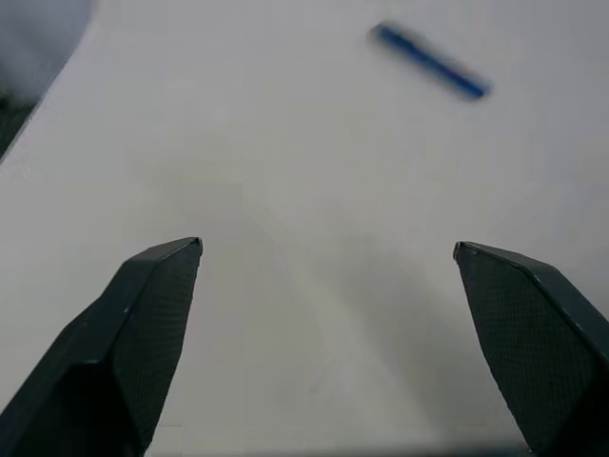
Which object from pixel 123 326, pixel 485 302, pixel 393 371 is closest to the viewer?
pixel 123 326

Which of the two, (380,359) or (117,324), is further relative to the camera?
(380,359)

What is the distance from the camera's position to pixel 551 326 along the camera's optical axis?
6.5 centimetres

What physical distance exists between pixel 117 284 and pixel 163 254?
13 mm

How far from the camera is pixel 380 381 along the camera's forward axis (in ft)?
0.42

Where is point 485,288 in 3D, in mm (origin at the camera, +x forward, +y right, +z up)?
(87, 43, -14)

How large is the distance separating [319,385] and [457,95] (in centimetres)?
22.6

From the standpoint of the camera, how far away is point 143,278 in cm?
6.9

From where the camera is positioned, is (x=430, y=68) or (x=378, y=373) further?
(x=430, y=68)

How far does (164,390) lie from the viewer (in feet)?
0.25

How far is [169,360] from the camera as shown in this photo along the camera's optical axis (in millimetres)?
78

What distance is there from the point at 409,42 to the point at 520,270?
0.970ft

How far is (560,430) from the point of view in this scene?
62 mm

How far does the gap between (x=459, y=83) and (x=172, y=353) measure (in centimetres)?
27.4

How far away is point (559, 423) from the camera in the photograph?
62mm

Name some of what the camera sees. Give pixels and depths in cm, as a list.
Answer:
- cutter (430, 62): 29.3 cm

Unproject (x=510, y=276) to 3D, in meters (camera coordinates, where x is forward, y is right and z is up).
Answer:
(0.077, 0.043, -0.010)

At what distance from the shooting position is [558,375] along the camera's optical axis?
6.3cm
